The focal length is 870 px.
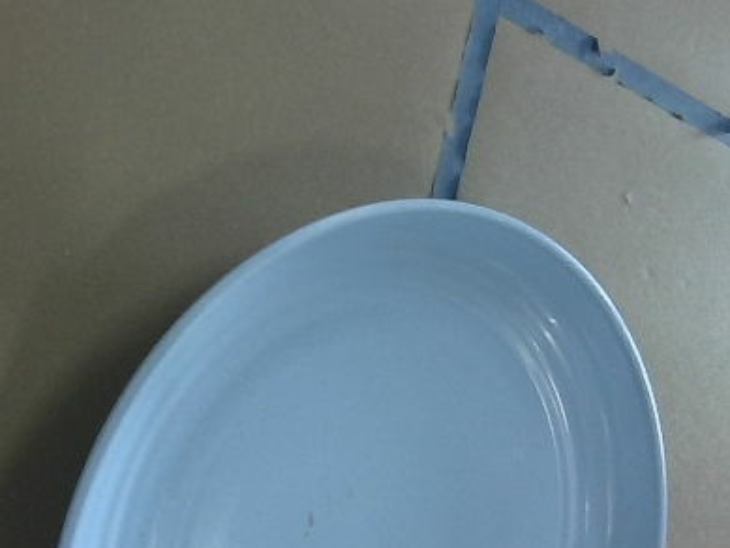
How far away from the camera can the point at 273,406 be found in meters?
0.23

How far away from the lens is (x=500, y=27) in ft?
0.90

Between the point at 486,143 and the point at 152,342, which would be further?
the point at 486,143

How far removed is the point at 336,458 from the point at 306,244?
0.223 feet

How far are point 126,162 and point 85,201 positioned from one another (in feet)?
0.05

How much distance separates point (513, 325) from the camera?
275mm

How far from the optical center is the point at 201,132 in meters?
0.22

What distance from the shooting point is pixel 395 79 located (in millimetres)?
252

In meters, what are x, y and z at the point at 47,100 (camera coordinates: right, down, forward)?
(-0.072, -0.040, 0.194)

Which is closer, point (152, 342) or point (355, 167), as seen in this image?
point (152, 342)

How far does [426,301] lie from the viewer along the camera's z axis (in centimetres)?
25.4

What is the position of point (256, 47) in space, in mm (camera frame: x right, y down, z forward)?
(-28, -59, 226)

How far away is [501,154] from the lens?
0.28 meters

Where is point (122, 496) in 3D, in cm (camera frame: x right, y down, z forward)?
(-5.4, 4.9, 18.9)

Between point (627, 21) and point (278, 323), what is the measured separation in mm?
174

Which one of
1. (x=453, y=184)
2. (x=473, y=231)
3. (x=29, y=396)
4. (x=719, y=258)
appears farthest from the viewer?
(x=719, y=258)

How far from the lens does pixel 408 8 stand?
0.834 ft

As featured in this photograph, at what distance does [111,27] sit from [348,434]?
12.3 centimetres

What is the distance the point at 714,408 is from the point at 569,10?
16.3cm

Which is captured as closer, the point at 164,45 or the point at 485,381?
the point at 164,45

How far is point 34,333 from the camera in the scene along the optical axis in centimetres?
19.4

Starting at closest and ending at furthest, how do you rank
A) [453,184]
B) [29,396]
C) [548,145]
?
[29,396], [453,184], [548,145]
